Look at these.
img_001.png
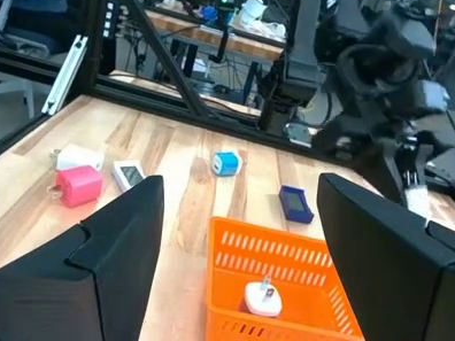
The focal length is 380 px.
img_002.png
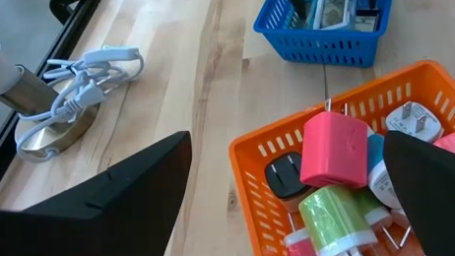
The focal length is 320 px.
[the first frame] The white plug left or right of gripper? left
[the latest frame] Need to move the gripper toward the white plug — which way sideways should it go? right
